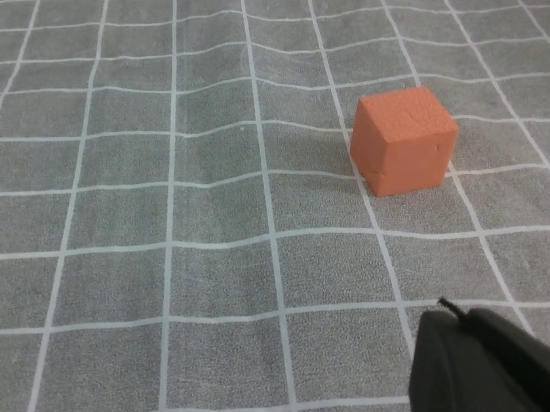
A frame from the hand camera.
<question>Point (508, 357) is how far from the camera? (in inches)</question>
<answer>Its depth is about 3.9 in.</answer>
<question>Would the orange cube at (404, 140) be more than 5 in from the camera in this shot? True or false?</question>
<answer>True.</answer>
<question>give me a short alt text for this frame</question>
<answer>Orange block on grey grid-patterned cloth</answer>
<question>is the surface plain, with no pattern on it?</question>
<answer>No, it has a grid of pale lines.</answer>
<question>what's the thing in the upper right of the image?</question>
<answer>It's an orange-red cube-shaped block.</answer>
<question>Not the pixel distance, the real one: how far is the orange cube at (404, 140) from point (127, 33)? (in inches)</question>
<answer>About 8.3 in.</answer>
